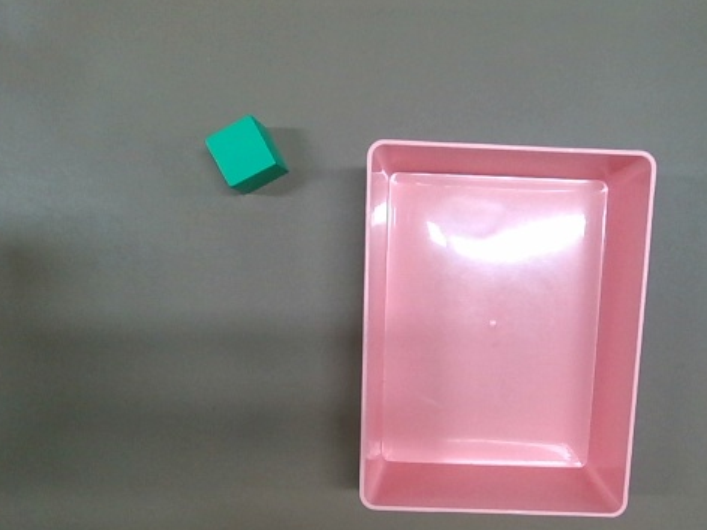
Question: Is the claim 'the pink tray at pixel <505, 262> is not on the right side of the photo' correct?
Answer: No.

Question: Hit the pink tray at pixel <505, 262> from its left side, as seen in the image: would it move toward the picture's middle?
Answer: No.

